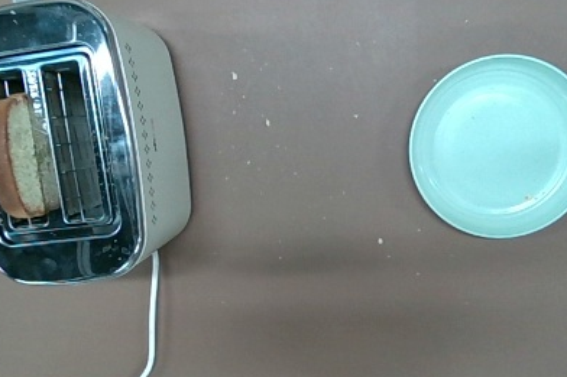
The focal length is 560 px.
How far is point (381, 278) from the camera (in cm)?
65.4
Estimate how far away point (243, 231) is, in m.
0.663
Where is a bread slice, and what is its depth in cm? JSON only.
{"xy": [20, 162], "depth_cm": 45.2}
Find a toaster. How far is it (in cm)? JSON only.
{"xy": [97, 80], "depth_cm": 47.0}
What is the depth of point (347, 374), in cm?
67.4
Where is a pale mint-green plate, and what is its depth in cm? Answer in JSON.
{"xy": [502, 145], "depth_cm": 61.3}
